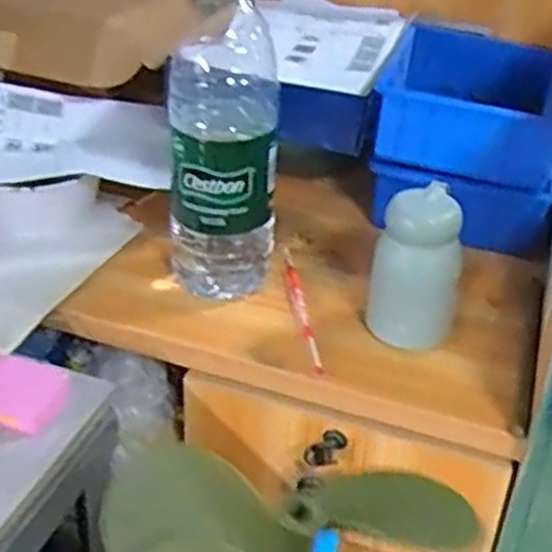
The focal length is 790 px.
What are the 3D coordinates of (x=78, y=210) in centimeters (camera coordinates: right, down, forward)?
(-22.2, -7.4, 88.0)

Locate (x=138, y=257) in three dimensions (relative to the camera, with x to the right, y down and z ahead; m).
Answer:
(-0.148, -0.021, 0.855)

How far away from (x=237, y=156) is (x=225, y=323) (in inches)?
6.50

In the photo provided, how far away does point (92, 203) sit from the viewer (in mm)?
898

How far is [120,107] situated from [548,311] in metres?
0.56

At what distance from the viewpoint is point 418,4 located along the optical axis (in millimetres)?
1075

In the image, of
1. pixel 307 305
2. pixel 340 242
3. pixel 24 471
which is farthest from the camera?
pixel 340 242

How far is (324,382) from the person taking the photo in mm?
698

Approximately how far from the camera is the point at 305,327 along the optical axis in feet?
2.50

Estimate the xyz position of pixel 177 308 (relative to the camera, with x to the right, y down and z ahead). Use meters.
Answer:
(-0.099, 0.032, 0.797)

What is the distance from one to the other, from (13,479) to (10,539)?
0.04 meters

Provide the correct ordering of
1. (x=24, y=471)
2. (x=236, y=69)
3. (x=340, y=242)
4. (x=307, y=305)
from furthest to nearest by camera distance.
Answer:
(x=340, y=242), (x=307, y=305), (x=236, y=69), (x=24, y=471)

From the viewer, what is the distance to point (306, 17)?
108.4 centimetres

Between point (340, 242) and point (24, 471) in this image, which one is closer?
point (24, 471)

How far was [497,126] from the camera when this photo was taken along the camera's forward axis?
32.83 inches

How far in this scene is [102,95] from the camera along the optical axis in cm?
96.3

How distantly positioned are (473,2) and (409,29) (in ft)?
0.42

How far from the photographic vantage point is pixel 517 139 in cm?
83.4

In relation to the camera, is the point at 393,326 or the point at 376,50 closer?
the point at 393,326

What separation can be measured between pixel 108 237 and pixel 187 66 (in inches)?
10.16

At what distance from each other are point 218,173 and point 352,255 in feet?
0.71

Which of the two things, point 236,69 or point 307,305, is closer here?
point 236,69

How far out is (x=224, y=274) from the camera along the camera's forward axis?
827 millimetres
